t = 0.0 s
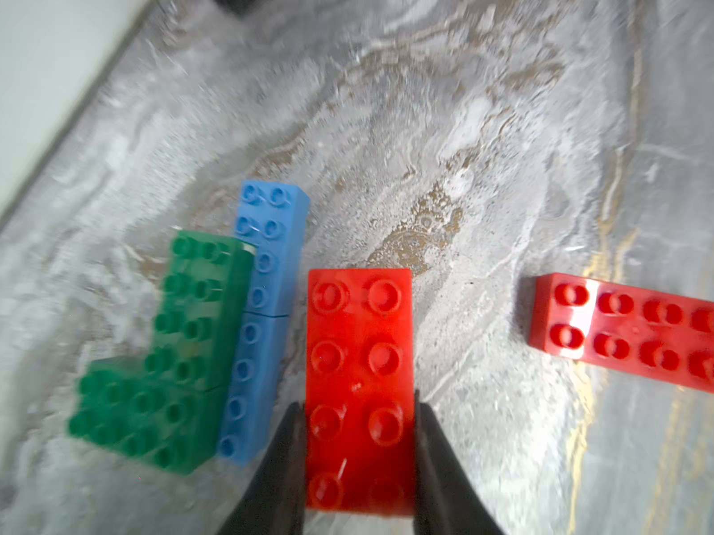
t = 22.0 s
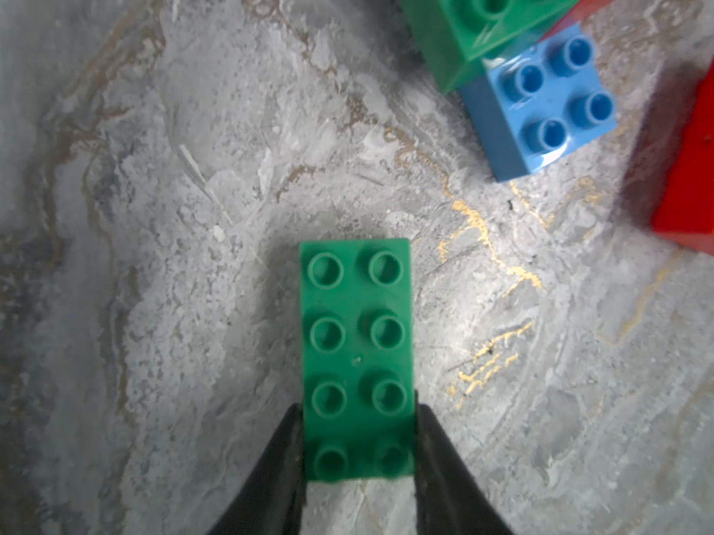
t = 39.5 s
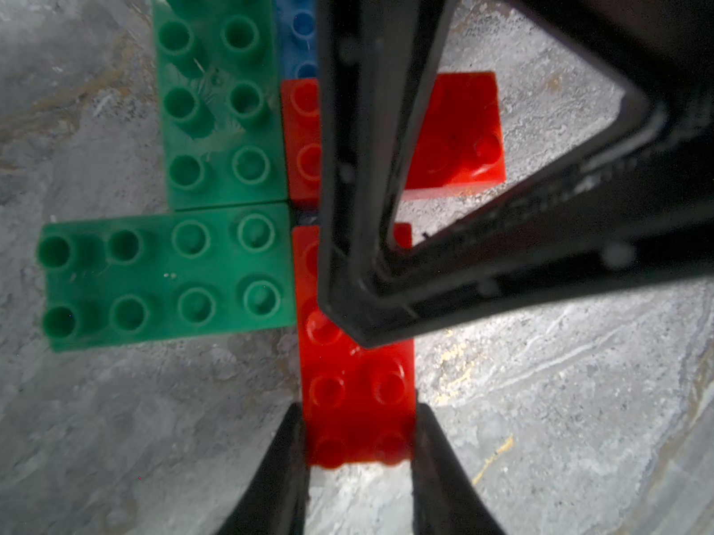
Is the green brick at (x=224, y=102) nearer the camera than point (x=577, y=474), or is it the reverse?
the green brick at (x=224, y=102)
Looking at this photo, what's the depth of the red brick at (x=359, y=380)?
3.3 inches
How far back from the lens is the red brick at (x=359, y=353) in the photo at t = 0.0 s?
3.3 inches
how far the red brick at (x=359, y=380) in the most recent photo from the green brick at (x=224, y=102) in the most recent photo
3.2 inches
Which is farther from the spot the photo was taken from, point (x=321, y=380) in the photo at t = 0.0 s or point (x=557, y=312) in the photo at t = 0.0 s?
point (x=557, y=312) in the photo at t = 0.0 s
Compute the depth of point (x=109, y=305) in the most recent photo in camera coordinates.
3.3 inches
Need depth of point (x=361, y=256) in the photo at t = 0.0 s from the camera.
6.2 inches
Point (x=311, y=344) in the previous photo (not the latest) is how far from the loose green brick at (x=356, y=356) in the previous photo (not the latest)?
0.5 inches
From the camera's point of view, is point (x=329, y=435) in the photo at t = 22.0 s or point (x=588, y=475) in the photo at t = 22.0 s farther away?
point (x=588, y=475) in the photo at t = 22.0 s
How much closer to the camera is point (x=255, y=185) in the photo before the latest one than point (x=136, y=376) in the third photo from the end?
1.3 inches
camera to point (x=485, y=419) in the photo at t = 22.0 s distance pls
4.7 inches
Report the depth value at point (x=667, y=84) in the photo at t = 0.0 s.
5.3 inches
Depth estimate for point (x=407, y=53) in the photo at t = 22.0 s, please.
4.0 inches
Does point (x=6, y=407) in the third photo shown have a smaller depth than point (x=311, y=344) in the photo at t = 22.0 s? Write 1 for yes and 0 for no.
0
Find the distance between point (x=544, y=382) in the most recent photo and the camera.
5.1 inches
